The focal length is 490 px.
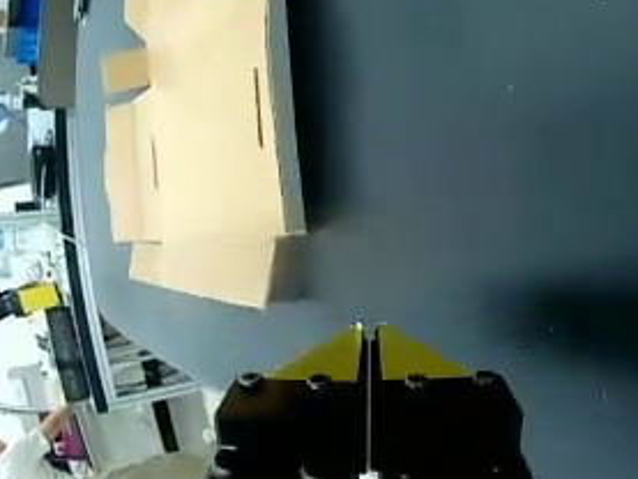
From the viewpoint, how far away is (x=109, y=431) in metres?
3.003

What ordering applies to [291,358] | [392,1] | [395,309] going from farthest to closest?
[291,358] → [395,309] → [392,1]

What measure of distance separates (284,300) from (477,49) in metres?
0.161

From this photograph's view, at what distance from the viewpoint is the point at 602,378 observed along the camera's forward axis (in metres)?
0.119

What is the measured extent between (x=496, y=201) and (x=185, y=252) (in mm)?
263

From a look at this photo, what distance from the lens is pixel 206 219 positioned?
1.054 feet

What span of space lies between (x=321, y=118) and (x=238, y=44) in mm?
94

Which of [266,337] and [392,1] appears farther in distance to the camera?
[266,337]

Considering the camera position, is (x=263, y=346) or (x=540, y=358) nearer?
(x=540, y=358)

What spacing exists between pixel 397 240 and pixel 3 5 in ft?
12.506

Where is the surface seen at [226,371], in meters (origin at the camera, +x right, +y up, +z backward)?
(-0.066, -0.094, -0.331)

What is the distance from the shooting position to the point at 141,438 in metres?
3.176

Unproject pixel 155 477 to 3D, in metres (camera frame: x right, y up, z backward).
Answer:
(-0.816, -1.190, -2.093)

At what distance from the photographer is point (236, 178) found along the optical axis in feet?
0.913

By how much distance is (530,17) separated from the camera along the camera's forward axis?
12.0cm

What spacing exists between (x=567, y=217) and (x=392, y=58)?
0.285ft

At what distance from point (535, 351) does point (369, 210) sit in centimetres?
8.4

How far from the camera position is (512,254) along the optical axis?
14.0 centimetres

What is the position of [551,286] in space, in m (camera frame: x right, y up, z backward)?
(0.067, -0.016, -0.130)

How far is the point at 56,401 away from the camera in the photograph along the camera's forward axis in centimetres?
290.0

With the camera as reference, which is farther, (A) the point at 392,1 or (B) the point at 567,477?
(A) the point at 392,1

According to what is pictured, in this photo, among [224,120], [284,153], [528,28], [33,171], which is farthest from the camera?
[33,171]

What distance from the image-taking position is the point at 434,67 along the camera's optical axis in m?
0.153
